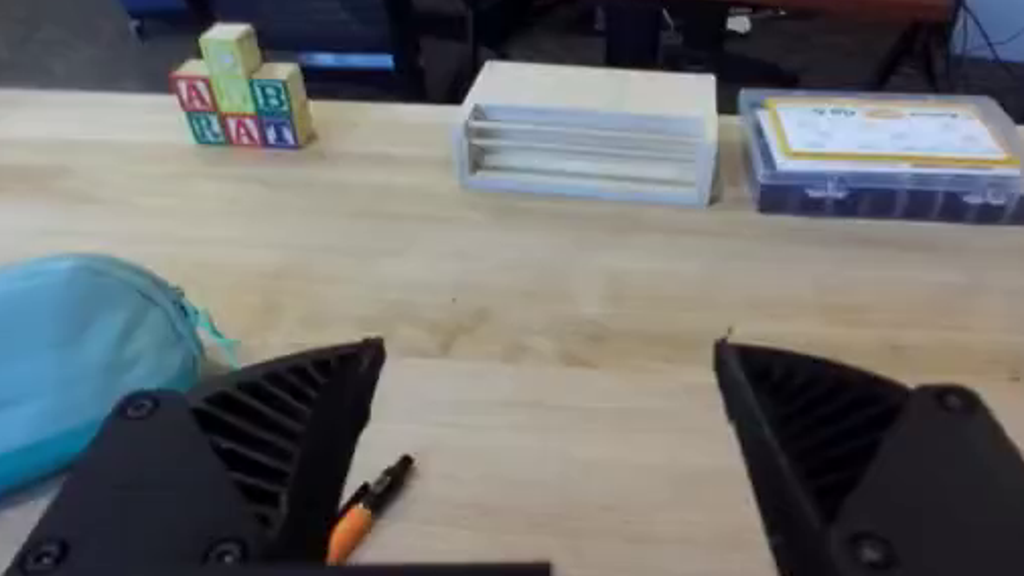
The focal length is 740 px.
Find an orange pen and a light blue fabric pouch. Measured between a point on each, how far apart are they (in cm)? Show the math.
Orange pen: pixel (374, 499), depth ≈ 33.3 cm
Light blue fabric pouch: pixel (31, 339), depth ≈ 32.6 cm
Offset across the image ≈ 16.6 cm
Depth offset = 33.3 - 32.6 = 0.7 cm
Total distance = √(offset across the image² + depth offset²) = √(16.6² + 0.7²) = 16.6 cm
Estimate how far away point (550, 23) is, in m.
3.190
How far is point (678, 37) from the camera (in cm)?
277.9
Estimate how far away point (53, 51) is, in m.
2.963
